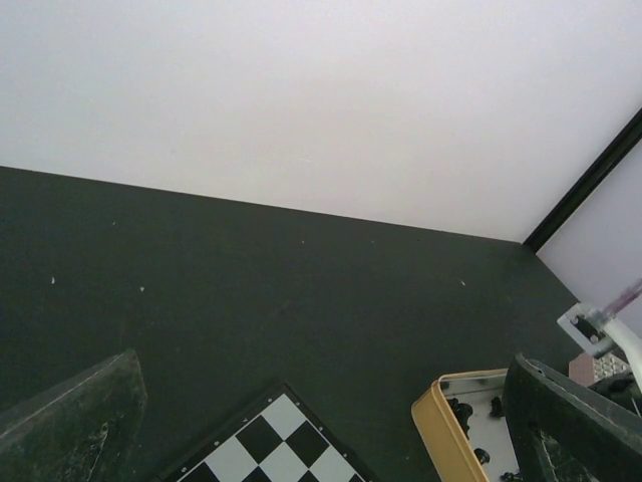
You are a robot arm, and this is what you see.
Out of the spot at pixel (92,84) and the small black-and-grey checkered chessboard @ (269,447), closest to the camera is the small black-and-grey checkered chessboard @ (269,447).
The range from the camera to the spot at pixel (623,329) is 304mm.
The camera depth at the spot at pixel (389,66) is 575mm.
From where the picture was taken, the spot at pixel (272,274) is about 531mm away.
The spot at pixel (92,84) lies at a distance from the small black-and-grey checkered chessboard @ (269,447) of about 466mm.
The z-distance from the camera to the spot at pixel (120,321) is 396mm.
Along the camera's viewing axis, the spot at pixel (172,331) is 409mm out.
The spot at pixel (582,359) lies at roughly 598mm from the camera.
